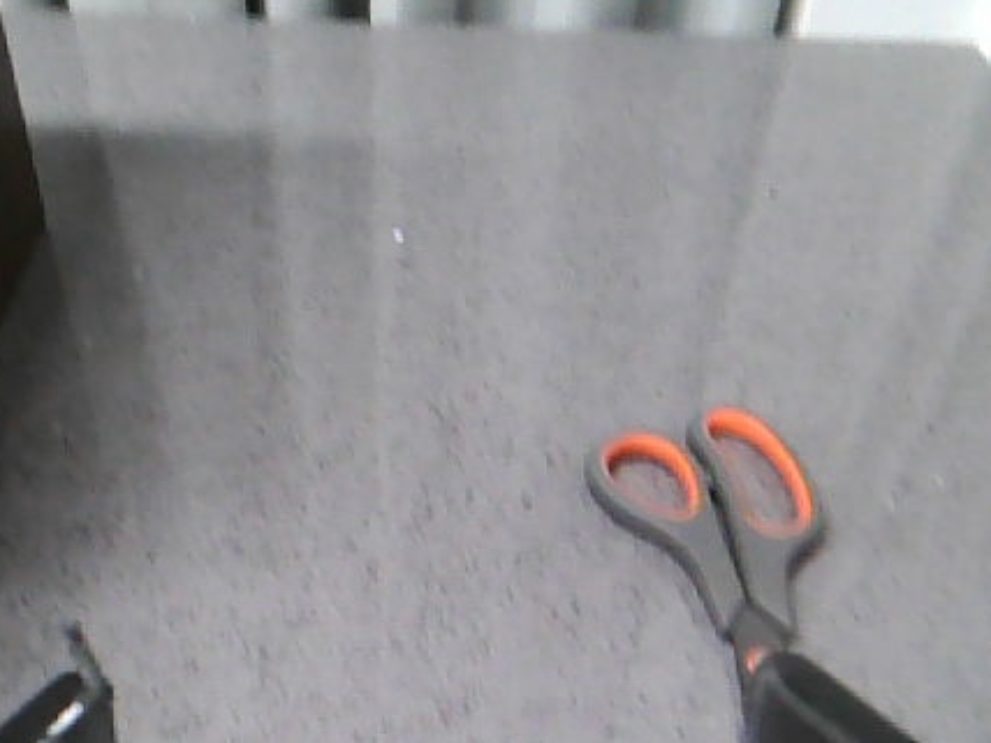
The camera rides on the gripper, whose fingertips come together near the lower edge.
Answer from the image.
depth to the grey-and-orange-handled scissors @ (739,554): 37.6 cm
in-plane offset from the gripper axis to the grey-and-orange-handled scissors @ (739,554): Right by 10.3 cm / down by 9.9 cm
